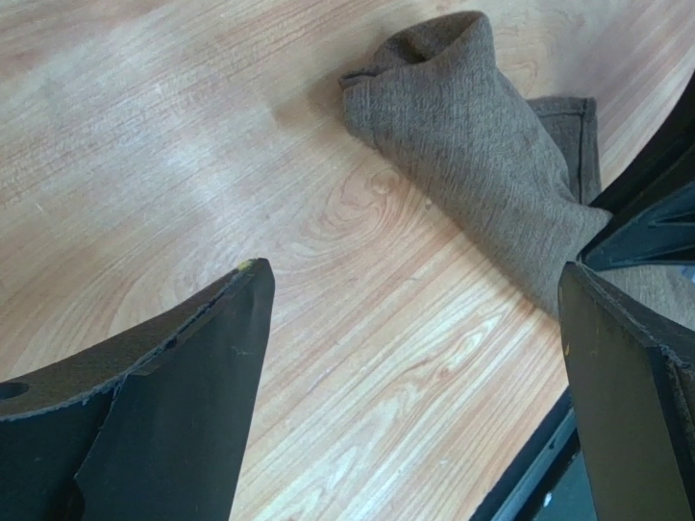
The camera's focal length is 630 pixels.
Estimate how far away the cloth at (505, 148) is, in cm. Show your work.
Actual size ≈ 12.3 cm
Opposite edges: (388, 39), (596, 232)
Size in the image = sqrt((596 - 388)^2 + (232 - 39)^2) = 284 px
Depth = focal length * actual size / size in the image = 630 * 12.3 / 284 = 27.3 cm
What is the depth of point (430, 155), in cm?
24.0
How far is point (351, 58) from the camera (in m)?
0.238
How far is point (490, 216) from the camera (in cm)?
26.3
